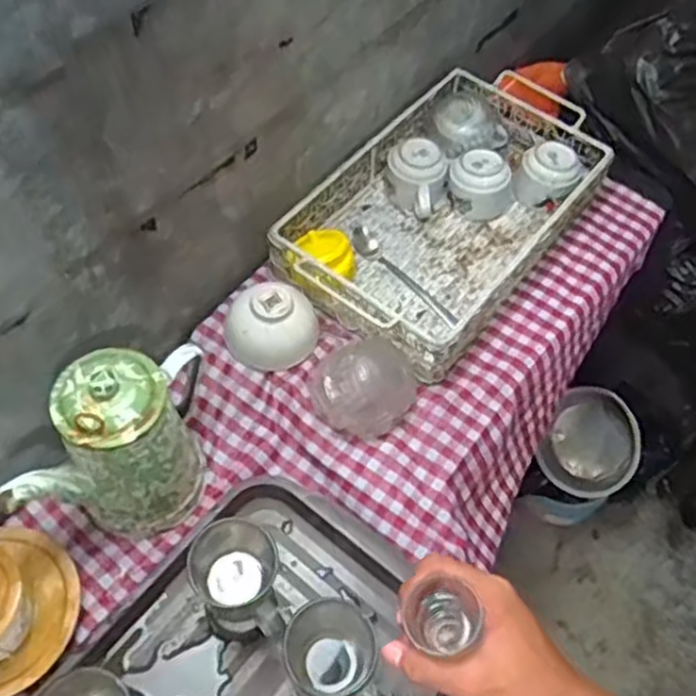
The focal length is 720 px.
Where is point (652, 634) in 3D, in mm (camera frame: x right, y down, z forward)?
(616, 579, 1473)

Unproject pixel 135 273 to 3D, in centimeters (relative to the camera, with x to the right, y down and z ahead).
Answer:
(-21.2, -7.5, 72.5)

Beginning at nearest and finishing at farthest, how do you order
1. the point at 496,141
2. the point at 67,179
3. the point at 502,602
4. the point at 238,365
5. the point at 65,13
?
the point at 502,602 → the point at 65,13 → the point at 67,179 → the point at 238,365 → the point at 496,141

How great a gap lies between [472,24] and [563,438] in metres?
0.840

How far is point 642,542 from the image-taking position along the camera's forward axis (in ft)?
5.169

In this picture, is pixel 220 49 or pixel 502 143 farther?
pixel 502 143

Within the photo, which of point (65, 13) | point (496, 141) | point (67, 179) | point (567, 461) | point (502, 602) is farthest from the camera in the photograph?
point (567, 461)

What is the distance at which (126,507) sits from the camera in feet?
2.300

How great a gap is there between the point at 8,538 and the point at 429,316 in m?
0.518

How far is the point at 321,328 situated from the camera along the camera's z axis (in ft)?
2.893

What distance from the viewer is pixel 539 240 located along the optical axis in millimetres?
861

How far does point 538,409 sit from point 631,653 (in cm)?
85.3

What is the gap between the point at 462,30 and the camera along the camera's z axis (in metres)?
1.027

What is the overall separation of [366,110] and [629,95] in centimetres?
36.7

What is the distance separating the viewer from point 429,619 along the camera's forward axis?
469mm

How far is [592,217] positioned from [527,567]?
871 mm

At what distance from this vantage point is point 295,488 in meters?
0.791

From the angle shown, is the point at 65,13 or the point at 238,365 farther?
the point at 238,365

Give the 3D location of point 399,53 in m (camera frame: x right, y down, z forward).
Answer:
(0.066, -0.378, 0.920)

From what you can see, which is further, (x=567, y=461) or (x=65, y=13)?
(x=567, y=461)

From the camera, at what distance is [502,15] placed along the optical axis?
3.646 feet

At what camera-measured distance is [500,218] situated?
0.980 metres

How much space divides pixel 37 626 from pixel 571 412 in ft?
3.622
